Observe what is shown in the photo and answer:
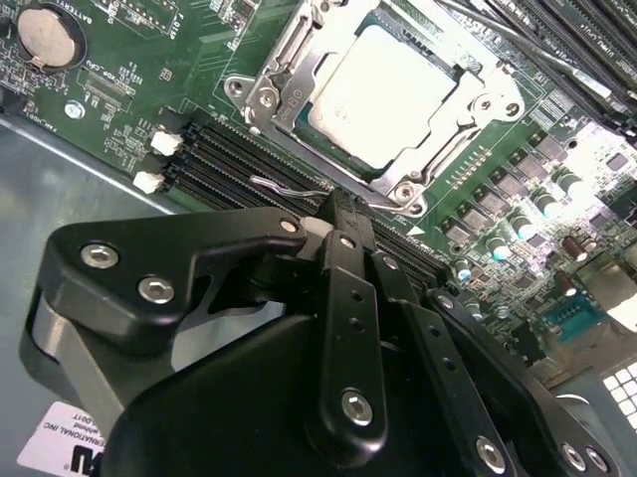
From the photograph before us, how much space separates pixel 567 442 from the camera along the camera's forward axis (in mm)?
80

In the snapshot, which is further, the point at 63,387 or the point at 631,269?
the point at 631,269

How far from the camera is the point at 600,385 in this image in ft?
0.611

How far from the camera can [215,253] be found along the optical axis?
88mm

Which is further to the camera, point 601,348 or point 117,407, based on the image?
point 601,348

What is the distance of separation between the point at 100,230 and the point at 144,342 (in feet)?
0.081

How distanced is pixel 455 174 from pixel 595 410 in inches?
5.10

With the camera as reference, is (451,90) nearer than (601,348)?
Yes

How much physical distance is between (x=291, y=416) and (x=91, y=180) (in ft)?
0.490

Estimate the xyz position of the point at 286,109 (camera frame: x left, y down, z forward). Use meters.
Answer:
(0.012, -0.049, 0.153)

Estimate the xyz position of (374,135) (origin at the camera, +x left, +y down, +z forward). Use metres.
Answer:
(-0.023, -0.040, 0.156)

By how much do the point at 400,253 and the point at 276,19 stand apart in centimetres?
11.6

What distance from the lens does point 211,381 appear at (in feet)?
0.207

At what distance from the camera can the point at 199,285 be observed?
0.304 ft

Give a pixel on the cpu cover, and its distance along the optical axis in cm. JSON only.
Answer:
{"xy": [284, 94], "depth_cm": 15.0}

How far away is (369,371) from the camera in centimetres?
7.2

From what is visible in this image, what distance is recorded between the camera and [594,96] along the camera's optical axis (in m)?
0.146

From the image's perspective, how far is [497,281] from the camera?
0.669 ft

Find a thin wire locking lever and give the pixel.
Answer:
(276, 187)
